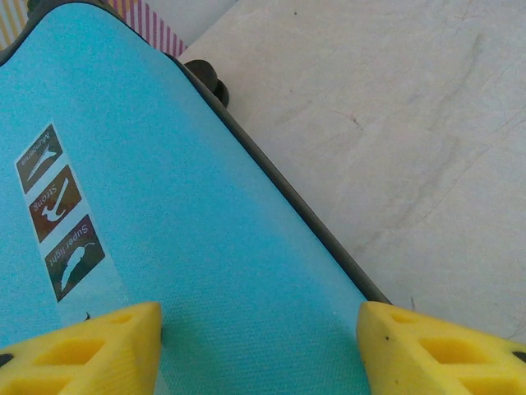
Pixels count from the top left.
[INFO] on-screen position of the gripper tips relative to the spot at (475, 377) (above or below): above
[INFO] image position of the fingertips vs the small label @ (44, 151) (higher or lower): lower
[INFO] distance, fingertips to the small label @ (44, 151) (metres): 0.123
